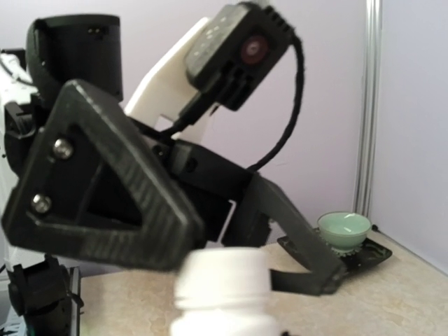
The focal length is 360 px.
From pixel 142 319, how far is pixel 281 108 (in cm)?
53.2

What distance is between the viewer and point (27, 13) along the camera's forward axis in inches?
22.48

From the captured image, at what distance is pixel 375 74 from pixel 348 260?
0.464m

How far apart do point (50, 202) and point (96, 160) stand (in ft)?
0.073

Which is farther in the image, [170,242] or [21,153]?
[21,153]

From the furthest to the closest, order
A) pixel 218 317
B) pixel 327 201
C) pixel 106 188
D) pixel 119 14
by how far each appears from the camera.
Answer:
1. pixel 327 201
2. pixel 119 14
3. pixel 106 188
4. pixel 218 317

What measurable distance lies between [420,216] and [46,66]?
0.817m

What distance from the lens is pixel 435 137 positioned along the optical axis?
70.0 centimetres

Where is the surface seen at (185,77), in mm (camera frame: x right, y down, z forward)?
(-18, -47, 182)

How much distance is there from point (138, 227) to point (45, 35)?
0.431ft

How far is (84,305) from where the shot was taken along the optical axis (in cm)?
60.6

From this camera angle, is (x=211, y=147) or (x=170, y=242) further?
(x=211, y=147)

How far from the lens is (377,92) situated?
0.855 m

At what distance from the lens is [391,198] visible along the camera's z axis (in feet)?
2.791

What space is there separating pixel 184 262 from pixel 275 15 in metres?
0.130

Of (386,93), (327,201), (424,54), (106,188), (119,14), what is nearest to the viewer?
(106,188)

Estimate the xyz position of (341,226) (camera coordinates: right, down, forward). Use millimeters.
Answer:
(280, 135, 799)

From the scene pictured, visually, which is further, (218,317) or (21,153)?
(21,153)

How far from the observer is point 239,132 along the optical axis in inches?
30.88

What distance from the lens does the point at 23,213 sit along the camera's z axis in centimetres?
11.6

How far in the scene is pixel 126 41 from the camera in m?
0.648

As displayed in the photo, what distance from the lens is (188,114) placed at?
7.15 inches

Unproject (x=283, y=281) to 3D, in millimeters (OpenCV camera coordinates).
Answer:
(31, 56, 170)
